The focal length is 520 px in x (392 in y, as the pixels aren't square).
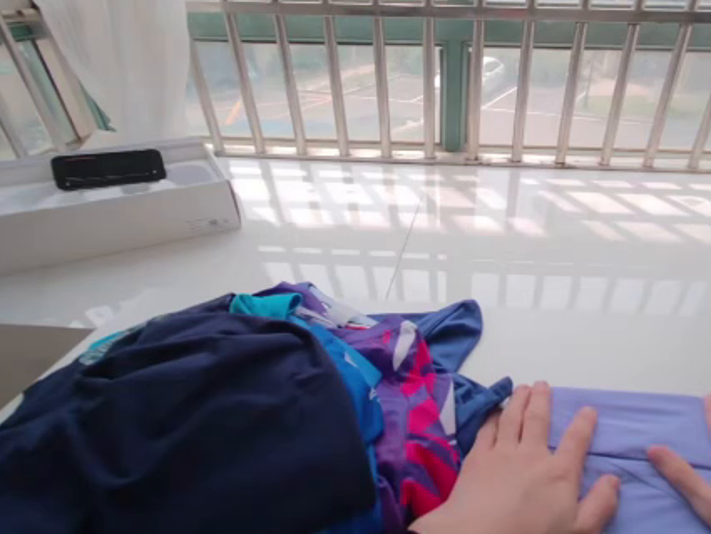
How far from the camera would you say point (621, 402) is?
1.410 feet

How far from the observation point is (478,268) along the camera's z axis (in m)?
1.46

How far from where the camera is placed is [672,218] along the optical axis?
853 mm

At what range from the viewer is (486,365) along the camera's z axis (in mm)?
1791

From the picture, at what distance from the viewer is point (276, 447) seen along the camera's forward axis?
0.36m

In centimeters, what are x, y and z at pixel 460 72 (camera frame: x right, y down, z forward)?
(22.5, -55.7, 104.1)

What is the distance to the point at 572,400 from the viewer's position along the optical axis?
438 mm

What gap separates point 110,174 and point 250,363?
0.78 m

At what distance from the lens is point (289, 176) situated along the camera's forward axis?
4.289 ft

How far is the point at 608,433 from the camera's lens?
40.2cm

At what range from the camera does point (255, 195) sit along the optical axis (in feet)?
4.41

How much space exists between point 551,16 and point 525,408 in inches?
35.84

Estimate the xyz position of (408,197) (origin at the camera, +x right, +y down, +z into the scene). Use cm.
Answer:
(13.3, -22.9, 126.2)

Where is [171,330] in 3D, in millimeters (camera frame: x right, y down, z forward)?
(-132, 59, 444)
